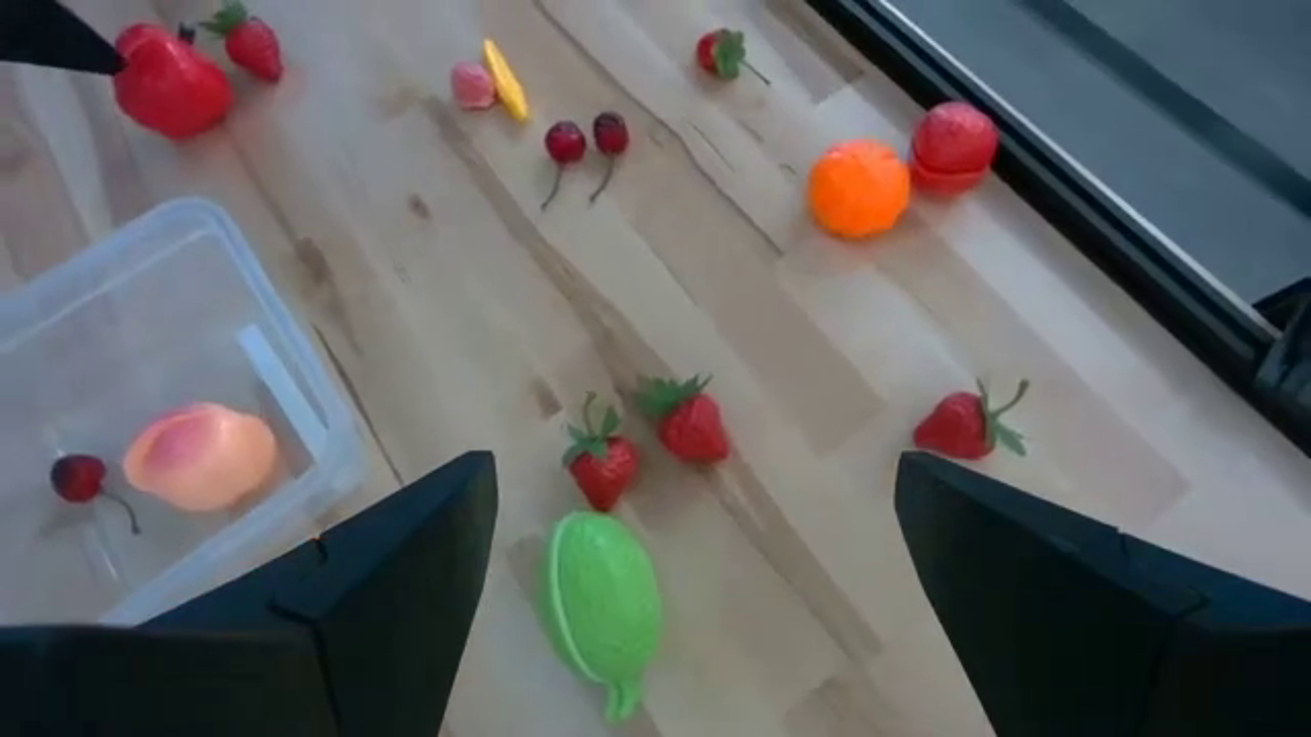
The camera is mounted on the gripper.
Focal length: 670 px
[request] Set the gripper width for the lime-green oval fruit at (603, 607): how wide is it? In centimeters, please. Reply in plain English.
[reply] The real-world width of the lime-green oval fruit at (603, 607) is close to 5 centimetres.
[request] Not the length, the width: how wide is the orange at (857, 193)? In centimeters, please. Reply in plain English.
[reply] The real-world width of the orange at (857, 193) is close to 5 centimetres.
[request] Can you see whether the orange at (857, 193) or the lime-green oval fruit at (603, 607) is farther from the camera? Reply in plain English.
[reply] Of the orange at (857, 193) and the lime-green oval fruit at (603, 607), the more remote from the camera is the orange.
[request] I want to know how far the red fruit at (171, 84) is from the orange at (857, 193). In centimeters, please. Reply in plain English.
[reply] The distance separating the red fruit at (171, 84) and the orange at (857, 193) is roughly 39 centimetres.
